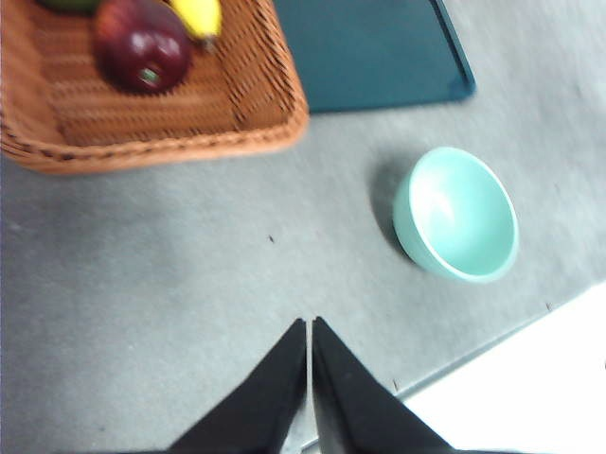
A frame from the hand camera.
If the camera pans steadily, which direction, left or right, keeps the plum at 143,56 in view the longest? left
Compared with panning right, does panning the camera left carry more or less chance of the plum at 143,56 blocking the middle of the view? more
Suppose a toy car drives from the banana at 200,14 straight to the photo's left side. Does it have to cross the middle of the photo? no
